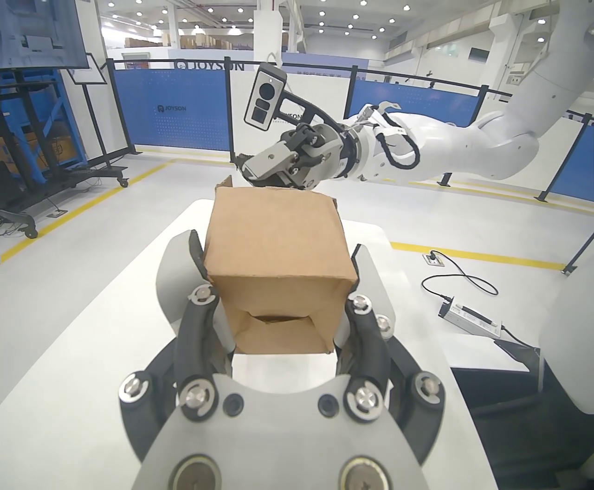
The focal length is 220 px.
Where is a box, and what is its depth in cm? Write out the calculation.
Position in the image: (277, 261)
Edge pixels: (204, 260), (352, 284)
Apparent size = √((352 − 204)² + (284 − 260)²) = 150 px
Actual size ≈ 6.4 cm
Distance = focal length × actual size / apparent size = 220 × 6.4 / 150 = 9.4 cm
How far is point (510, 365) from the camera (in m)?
0.58
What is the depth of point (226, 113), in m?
2.75
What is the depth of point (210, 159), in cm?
310.3
